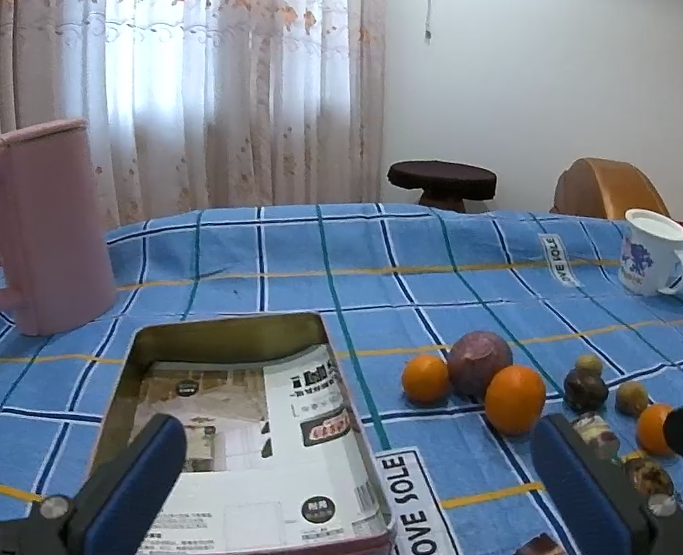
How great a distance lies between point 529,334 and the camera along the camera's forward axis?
0.375 m

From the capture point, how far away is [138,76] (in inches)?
41.90

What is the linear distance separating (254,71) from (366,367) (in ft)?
4.644

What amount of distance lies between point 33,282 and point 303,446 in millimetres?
322

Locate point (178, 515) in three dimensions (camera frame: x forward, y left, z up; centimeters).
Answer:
(19.5, 9.4, -13.3)

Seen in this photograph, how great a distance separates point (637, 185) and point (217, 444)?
1638 mm

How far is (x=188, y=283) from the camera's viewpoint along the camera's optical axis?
46.8cm

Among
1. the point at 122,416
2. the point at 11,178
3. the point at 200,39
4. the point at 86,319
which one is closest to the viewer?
the point at 122,416

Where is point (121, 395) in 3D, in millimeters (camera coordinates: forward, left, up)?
(240, 146, -76)

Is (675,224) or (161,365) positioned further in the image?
(675,224)

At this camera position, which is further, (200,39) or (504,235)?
(200,39)

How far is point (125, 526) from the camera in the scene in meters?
0.068

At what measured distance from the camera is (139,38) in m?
1.010

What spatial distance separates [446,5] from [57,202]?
264.5 centimetres

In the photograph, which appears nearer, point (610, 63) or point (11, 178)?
point (11, 178)

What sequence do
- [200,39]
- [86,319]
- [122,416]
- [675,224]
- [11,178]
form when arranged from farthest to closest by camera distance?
[200,39] → [675,224] → [86,319] → [11,178] → [122,416]

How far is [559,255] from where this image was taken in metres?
0.517

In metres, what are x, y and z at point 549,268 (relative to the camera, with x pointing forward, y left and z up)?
(0.510, -0.279, 0.015)

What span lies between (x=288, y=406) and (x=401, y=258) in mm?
270

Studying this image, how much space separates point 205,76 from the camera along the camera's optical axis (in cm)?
126.8

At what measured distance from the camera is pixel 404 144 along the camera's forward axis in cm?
262.9

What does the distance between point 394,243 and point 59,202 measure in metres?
0.387

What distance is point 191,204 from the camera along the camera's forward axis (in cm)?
137.1
